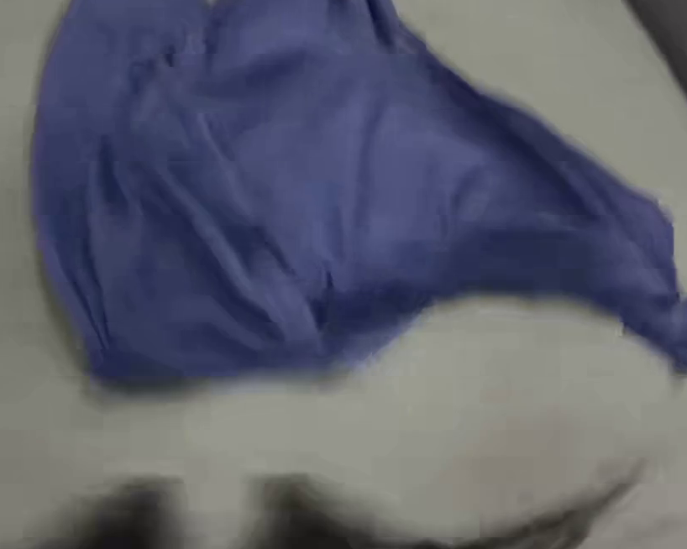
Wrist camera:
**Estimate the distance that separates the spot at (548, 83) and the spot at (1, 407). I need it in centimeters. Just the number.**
54.9

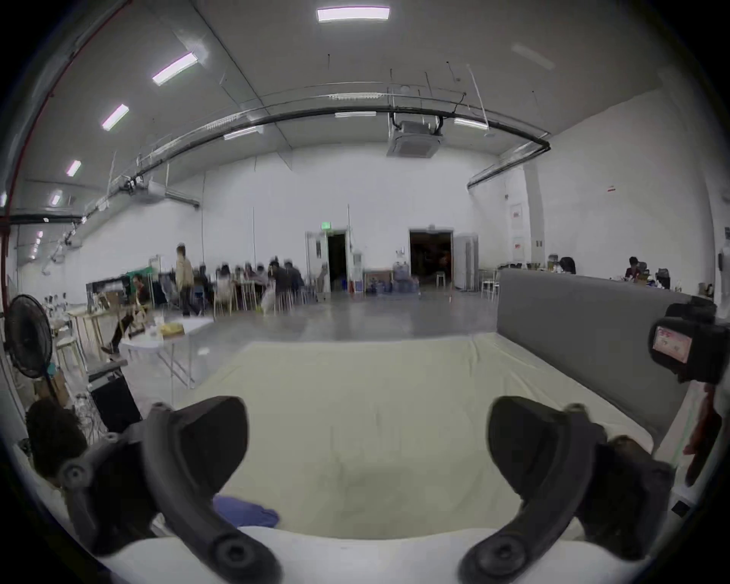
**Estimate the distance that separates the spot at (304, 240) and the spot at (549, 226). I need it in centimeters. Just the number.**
859.1

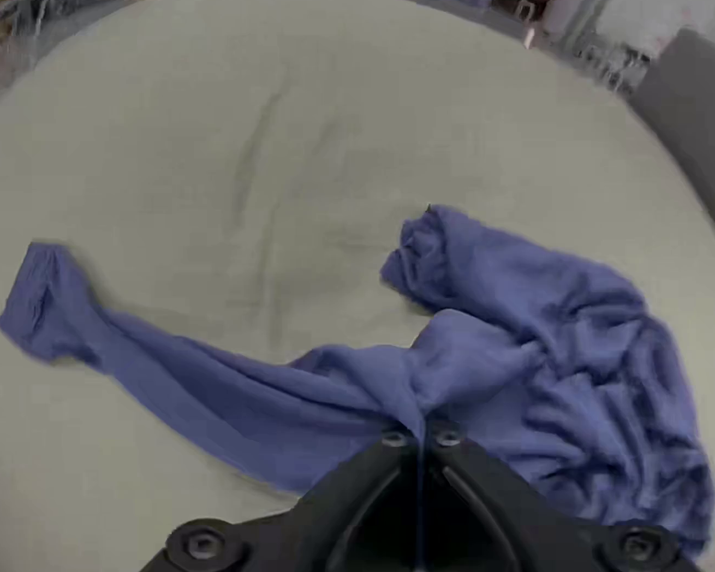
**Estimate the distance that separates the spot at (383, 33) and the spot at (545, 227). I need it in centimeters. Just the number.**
52.0

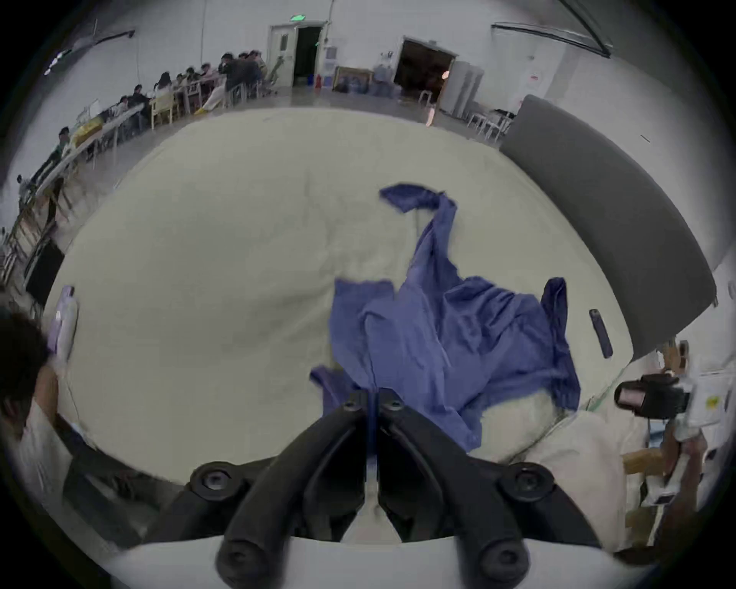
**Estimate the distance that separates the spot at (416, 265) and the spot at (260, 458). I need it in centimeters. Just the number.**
34.5

